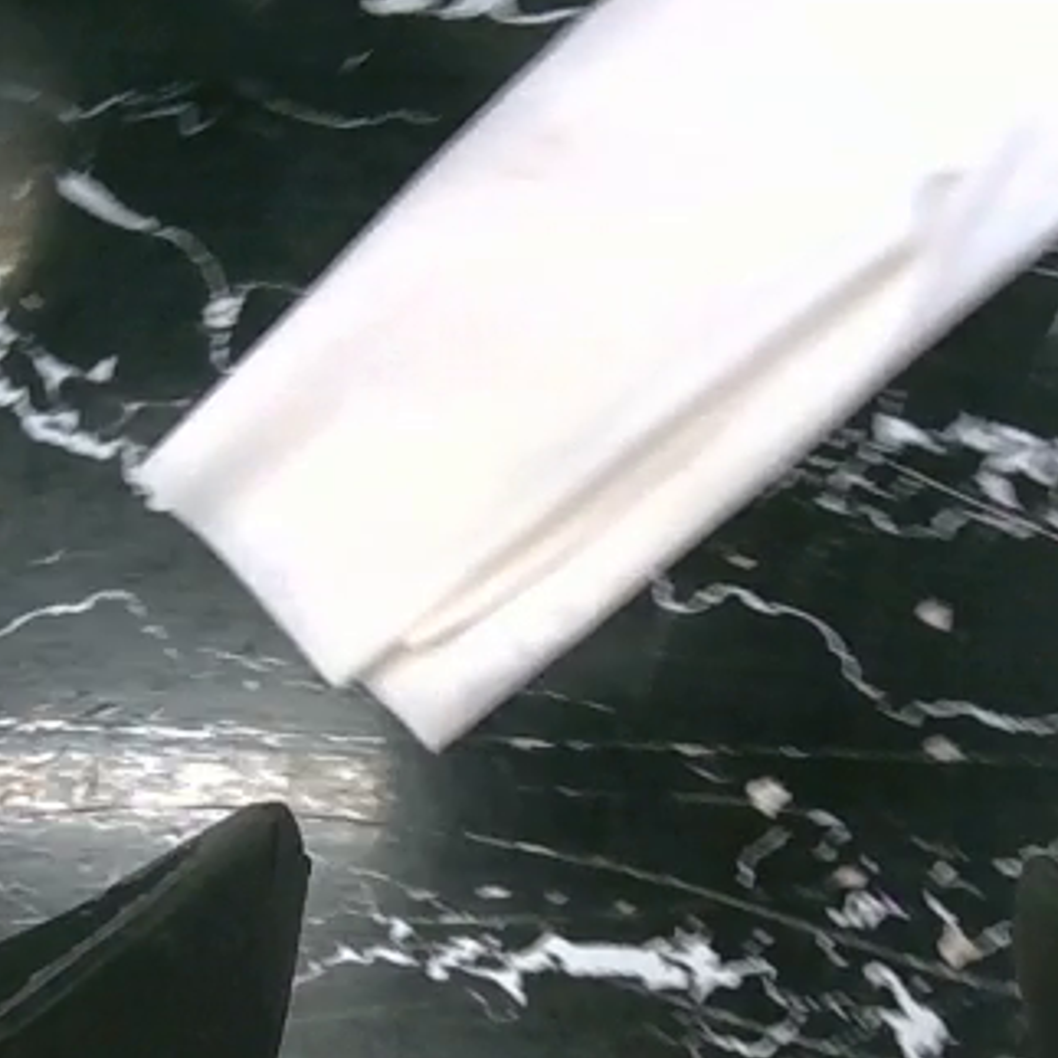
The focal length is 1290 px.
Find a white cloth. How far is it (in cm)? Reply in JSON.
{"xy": [820, 129], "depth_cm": 24.8}
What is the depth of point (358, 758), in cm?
24.8
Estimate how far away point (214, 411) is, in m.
0.240
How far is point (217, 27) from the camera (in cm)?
24.3
